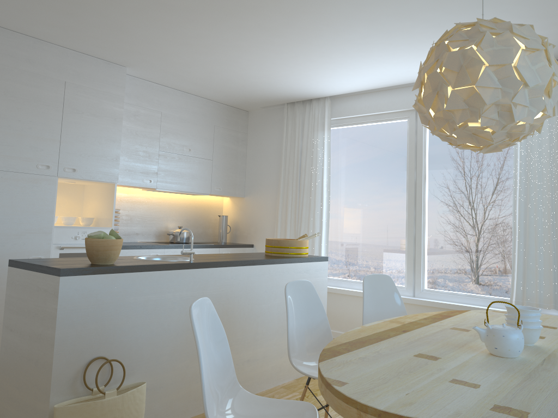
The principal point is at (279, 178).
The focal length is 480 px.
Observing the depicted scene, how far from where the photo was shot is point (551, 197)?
400cm

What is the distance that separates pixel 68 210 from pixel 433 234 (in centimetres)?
367

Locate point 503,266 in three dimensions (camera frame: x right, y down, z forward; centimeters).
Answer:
(203, 80, 436)

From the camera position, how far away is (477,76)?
2.02 metres

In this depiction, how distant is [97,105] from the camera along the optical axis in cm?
451

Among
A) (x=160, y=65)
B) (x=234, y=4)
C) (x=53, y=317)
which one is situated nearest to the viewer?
(x=53, y=317)

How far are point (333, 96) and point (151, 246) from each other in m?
2.63

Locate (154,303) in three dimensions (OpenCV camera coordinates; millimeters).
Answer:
(-722, 727, 2795)

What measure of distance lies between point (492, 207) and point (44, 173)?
4.00 m

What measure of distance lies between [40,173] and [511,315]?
3.68 meters

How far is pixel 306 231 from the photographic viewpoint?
553 centimetres

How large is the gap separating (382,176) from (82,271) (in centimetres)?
351

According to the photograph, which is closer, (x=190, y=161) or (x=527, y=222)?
(x=527, y=222)

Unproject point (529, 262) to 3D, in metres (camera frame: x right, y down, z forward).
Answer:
(2.11, 0.70, 4.05)

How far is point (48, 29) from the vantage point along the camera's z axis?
3.88m

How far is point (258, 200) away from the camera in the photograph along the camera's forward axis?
6179 millimetres

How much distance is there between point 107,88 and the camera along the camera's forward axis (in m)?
4.60

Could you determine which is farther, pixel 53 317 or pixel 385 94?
pixel 385 94

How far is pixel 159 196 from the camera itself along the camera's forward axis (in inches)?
226

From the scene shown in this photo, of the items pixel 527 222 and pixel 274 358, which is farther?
pixel 527 222

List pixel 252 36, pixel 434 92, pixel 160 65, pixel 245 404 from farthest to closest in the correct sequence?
pixel 160 65, pixel 252 36, pixel 434 92, pixel 245 404

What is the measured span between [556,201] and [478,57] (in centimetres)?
254

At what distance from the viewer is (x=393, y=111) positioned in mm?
5149
